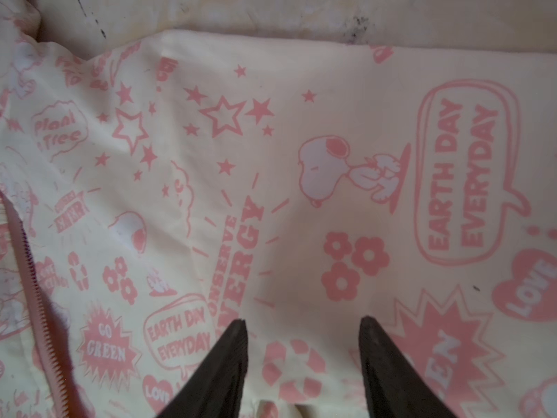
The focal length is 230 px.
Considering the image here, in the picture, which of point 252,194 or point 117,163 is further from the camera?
point 117,163

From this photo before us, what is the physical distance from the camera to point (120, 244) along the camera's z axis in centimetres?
16.2

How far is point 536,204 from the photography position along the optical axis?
0.083 metres

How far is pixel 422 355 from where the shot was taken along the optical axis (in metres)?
0.099

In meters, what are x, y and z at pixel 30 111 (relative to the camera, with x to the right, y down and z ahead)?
(-0.174, -0.064, 0.181)

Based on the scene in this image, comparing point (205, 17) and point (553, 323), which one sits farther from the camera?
point (205, 17)

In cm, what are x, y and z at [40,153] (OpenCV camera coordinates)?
(-16.6, -3.6, 18.0)

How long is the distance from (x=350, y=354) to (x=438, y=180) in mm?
83

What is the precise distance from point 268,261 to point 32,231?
0.210 m

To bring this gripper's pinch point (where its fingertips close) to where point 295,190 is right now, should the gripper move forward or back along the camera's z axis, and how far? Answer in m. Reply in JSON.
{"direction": "forward", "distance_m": 0.021}

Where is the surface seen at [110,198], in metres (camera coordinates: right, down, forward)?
(-0.104, -0.006, 0.156)

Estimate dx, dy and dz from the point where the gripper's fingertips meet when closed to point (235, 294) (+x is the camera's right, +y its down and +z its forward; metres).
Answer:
(-0.031, -0.008, 0.030)

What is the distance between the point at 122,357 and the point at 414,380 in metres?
0.196

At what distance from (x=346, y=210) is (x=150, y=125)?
0.122 m

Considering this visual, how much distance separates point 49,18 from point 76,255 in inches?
7.37

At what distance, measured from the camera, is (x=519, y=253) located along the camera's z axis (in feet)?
0.282

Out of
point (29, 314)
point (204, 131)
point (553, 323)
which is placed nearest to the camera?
point (553, 323)

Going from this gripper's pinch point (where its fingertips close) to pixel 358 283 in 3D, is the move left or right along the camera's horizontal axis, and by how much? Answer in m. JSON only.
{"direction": "right", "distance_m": 0.028}

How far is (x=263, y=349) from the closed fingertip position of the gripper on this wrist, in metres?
0.032

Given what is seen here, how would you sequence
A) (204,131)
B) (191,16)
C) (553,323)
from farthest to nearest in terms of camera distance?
1. (191,16)
2. (204,131)
3. (553,323)

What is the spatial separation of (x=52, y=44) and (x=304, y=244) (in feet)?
0.738

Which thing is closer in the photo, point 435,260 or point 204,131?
point 435,260

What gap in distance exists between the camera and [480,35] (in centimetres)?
9.0

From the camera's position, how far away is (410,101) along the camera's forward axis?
0.099 meters

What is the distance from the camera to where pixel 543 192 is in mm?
82

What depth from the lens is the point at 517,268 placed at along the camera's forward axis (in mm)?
87

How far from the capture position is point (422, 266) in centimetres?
9.9
